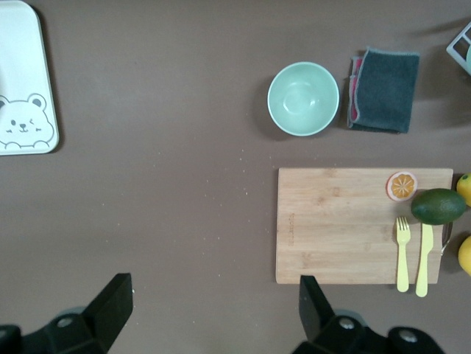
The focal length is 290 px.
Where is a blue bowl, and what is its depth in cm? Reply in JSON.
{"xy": [303, 92], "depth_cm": 51.1}
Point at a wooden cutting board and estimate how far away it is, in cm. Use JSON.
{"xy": [335, 230], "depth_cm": 56.1}
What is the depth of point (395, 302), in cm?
59.9
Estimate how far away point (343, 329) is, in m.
0.101
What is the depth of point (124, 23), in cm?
51.4
